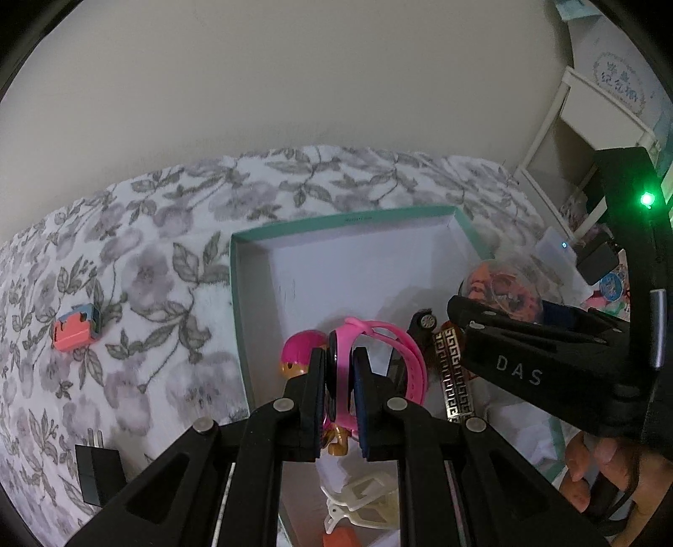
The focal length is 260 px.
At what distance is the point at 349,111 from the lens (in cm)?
30.5

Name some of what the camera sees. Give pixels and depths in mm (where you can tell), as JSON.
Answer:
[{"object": "black plug", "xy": [99, 471]}, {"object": "toy car", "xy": [425, 326], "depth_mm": 172}, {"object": "teal-rimmed white box", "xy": [342, 222], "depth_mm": 230}, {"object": "pink watch", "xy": [391, 349]}, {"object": "capsule", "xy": [501, 286], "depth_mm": 153}, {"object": "gold patterned case", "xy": [453, 375], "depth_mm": 163}]

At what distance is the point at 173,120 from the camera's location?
9.93 inches

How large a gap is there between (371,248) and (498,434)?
0.662 ft

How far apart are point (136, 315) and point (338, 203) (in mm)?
239

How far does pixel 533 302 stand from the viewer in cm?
14.7

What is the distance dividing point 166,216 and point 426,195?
0.318 metres

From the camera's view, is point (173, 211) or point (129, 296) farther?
point (173, 211)

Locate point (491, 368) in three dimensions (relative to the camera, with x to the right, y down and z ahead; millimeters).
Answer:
(63, 32, 88)

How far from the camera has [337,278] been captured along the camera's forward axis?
22.2 cm

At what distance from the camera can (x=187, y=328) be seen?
0.189 metres

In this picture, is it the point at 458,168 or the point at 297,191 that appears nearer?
the point at 297,191

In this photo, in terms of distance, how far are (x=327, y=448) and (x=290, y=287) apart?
130mm

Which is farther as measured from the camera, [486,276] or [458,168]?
[458,168]

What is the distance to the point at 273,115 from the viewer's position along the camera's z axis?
0.955 feet

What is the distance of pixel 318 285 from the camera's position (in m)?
0.217

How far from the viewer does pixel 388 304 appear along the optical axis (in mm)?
214

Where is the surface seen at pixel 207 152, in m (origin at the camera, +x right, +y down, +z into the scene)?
(-0.189, -0.201, 0.309)
